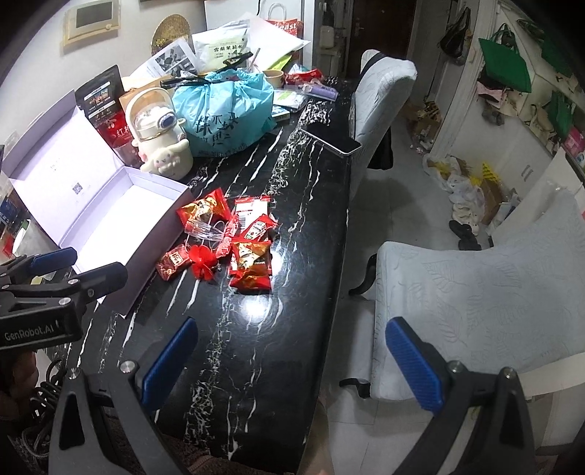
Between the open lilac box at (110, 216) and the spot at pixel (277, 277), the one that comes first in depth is the spot at pixel (277, 277).
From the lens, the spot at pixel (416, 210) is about one hundred thirty-five centimetres away.
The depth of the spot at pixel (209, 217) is thirty-three centimetres.
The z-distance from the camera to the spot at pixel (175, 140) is thirty-three centimetres.
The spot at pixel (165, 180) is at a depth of thirty-three centimetres.
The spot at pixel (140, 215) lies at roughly thirty-six centimetres from the camera.
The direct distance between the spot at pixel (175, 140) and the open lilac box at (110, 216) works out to twenty-two centimetres.
